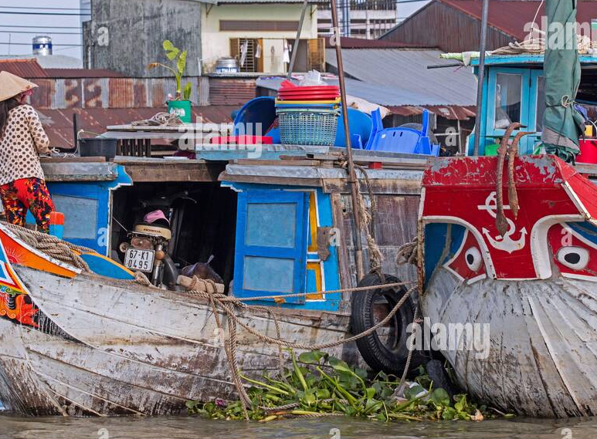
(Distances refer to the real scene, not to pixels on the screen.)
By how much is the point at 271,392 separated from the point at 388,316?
0.97 m

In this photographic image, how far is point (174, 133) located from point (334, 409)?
3.72 meters

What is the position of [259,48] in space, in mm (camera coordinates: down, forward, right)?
(-4952, 32827, -1132)

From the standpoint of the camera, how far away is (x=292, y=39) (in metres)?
33.3

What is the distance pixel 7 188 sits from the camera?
799 centimetres

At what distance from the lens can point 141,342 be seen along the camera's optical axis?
760 centimetres

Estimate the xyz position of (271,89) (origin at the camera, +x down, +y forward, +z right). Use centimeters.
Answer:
(-332, 2913, -69)

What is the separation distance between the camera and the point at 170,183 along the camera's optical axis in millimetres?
9515

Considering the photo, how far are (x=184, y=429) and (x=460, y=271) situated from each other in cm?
212

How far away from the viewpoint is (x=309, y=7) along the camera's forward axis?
3226cm

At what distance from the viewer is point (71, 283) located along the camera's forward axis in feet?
24.3

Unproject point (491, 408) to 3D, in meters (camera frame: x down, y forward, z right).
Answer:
(1.29, 7.95, 1.31)

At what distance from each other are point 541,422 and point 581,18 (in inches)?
1118

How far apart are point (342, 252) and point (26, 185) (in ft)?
7.85

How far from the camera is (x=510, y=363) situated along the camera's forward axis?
759 centimetres

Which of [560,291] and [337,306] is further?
[337,306]

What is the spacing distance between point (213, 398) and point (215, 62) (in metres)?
25.0

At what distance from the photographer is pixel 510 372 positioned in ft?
25.0

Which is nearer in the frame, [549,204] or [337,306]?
[549,204]

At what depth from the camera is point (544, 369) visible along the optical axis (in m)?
7.51
